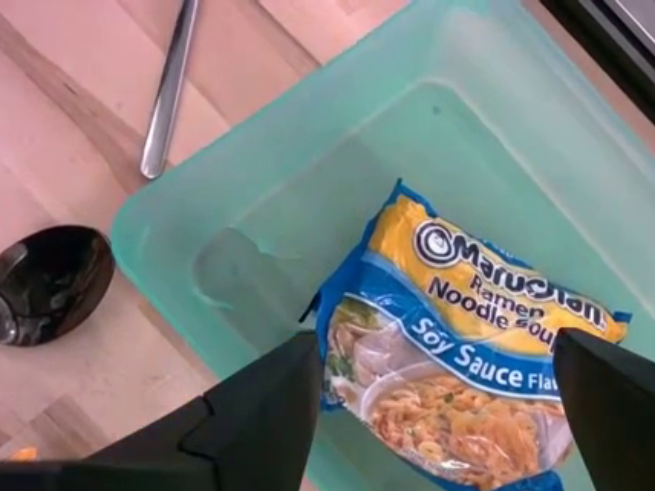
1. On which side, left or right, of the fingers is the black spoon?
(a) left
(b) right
a
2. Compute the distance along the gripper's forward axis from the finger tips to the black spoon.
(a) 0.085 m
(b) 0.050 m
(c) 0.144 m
a
